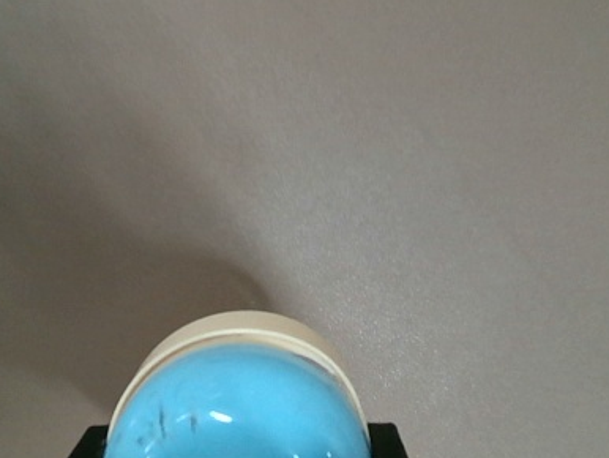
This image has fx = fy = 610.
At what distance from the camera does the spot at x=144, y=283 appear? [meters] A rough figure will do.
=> It's 0.19m away.
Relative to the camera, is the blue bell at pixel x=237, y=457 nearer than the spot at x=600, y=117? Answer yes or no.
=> yes
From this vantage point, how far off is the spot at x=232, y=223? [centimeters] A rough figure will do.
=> It's about 20cm away.
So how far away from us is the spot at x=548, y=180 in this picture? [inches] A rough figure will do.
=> The spot at x=548, y=180 sits about 8in away.
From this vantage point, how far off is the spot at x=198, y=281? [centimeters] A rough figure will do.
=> Roughly 20cm.
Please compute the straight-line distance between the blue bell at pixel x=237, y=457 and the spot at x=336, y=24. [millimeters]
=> Best guess: 139mm.
